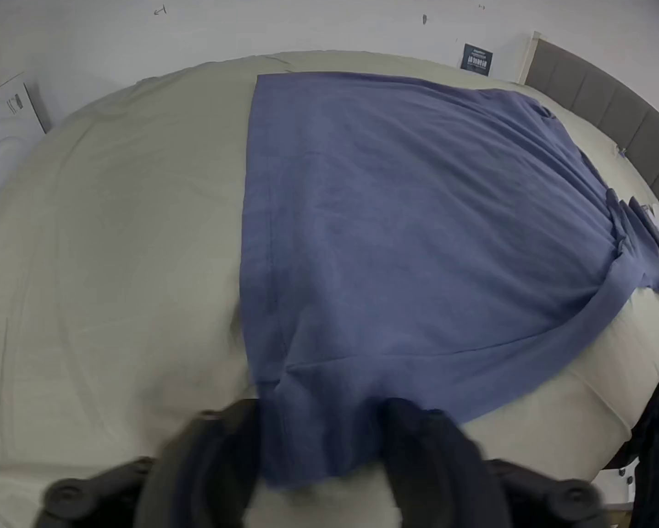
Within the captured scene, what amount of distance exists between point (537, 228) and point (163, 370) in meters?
0.30

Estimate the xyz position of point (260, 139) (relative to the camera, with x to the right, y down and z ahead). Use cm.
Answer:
(-6.9, -12.8, 24.3)

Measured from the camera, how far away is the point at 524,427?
0.10 m

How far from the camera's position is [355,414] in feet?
0.37

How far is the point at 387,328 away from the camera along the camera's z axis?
0.15 metres

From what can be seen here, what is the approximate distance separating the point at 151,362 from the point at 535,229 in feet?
0.98

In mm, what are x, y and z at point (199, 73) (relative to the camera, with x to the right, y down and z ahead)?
(-326, -501, 507)

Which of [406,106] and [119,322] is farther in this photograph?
[406,106]

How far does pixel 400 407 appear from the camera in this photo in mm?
100

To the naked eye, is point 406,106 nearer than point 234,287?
No

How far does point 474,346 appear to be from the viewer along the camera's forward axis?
0.440 ft

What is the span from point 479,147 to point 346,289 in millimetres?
265

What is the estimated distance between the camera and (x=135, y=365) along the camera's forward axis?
0.11 meters

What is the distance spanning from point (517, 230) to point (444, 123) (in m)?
0.20

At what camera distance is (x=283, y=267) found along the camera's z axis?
148 millimetres

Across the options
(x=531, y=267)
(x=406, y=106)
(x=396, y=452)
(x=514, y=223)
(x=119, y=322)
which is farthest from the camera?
(x=406, y=106)

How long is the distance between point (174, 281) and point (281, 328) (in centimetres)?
7.4

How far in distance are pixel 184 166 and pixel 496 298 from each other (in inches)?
11.05

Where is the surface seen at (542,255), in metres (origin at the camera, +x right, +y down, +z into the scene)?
(0.173, -0.011, 0.167)

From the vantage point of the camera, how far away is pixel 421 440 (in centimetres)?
7.3

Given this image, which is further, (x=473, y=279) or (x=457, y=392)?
(x=473, y=279)

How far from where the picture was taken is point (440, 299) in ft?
0.49

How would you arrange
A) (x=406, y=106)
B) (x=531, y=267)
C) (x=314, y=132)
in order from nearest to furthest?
(x=531, y=267)
(x=314, y=132)
(x=406, y=106)
